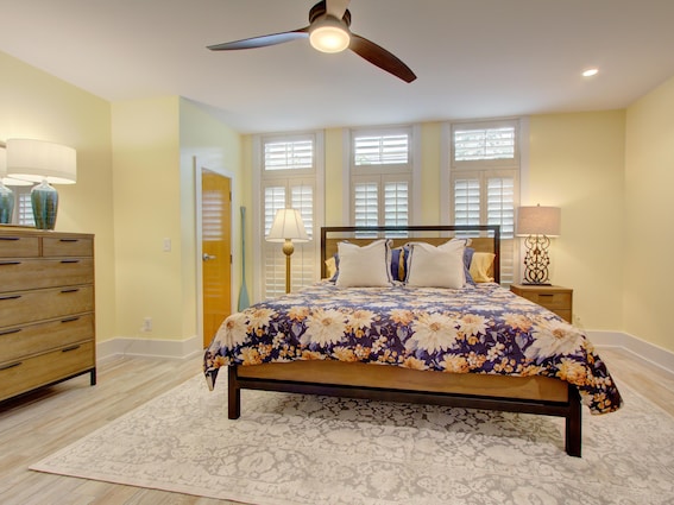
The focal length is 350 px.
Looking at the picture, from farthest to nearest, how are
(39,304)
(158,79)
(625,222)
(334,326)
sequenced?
(625,222)
(158,79)
(39,304)
(334,326)

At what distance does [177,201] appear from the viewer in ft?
11.5

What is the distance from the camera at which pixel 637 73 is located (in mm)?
2961

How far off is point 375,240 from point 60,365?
3122 millimetres

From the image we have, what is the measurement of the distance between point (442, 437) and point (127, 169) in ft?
12.1

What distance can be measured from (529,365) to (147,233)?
3495 mm

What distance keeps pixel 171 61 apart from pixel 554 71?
313cm

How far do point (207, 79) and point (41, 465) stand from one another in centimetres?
295

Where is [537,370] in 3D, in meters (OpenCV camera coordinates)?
(1.06, 0.62, 1.85)

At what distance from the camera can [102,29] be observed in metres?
2.38

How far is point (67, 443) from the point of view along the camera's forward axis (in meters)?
2.03

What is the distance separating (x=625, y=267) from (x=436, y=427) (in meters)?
3.09

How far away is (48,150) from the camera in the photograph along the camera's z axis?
8.49 ft

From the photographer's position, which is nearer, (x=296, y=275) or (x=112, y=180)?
(x=112, y=180)

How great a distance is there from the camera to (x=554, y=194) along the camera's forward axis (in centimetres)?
392

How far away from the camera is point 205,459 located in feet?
6.11

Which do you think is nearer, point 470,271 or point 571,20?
point 571,20

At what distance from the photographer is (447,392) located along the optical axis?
6.62 ft

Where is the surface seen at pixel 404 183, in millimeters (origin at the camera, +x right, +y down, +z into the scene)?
(819, -832, 4254)

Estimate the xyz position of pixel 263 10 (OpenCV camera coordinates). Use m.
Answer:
(-0.46, -1.50, 2.20)

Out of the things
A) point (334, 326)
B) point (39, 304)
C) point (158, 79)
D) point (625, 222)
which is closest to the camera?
point (334, 326)

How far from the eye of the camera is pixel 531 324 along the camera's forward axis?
1.89m

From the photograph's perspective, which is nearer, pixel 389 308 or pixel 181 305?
pixel 389 308
